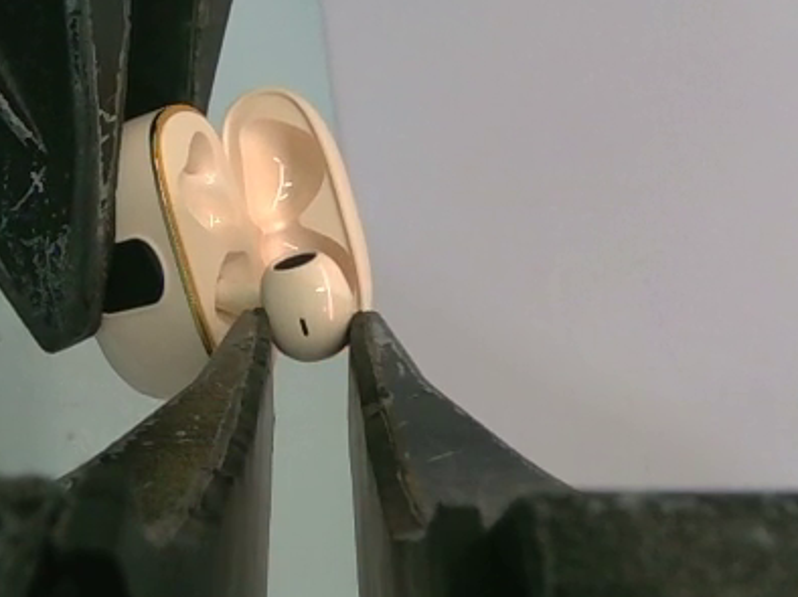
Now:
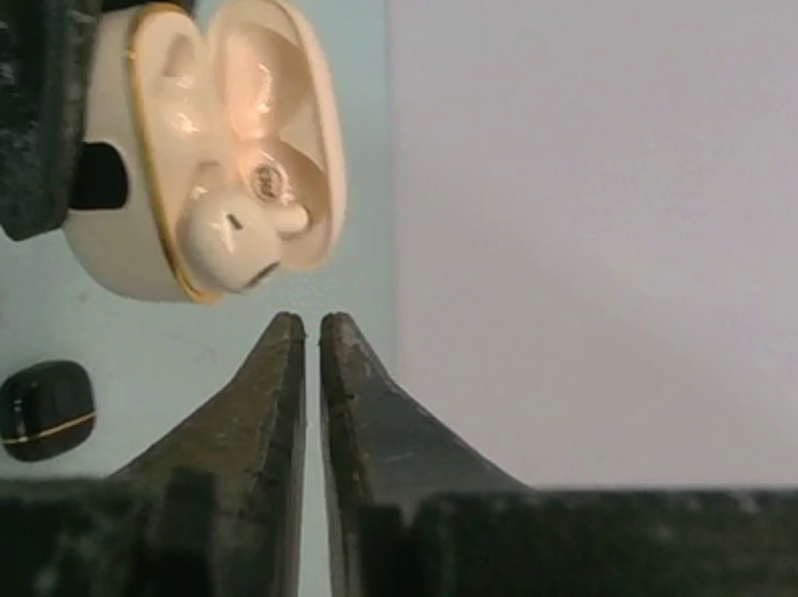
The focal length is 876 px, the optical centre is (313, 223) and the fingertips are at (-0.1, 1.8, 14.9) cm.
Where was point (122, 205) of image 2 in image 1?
[157, 299]
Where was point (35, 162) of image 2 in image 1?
[68, 266]
